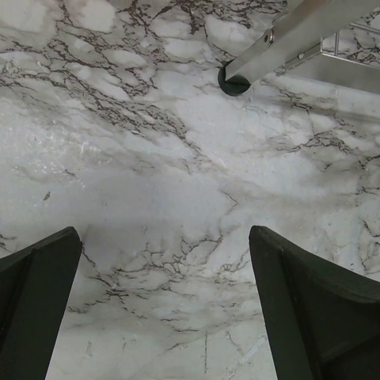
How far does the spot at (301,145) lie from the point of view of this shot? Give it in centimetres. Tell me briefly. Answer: The depth of the spot at (301,145) is 23.9 centimetres.
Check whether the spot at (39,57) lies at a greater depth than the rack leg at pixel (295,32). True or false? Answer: true
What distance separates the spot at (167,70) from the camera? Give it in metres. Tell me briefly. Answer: The spot at (167,70) sits 0.206 metres from the camera.
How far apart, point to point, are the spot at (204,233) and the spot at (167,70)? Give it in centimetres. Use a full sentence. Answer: The vector from the spot at (204,233) to the spot at (167,70) has a length of 11.3 centimetres.
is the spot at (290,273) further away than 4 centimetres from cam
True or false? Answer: true
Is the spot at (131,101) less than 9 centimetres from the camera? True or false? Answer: false
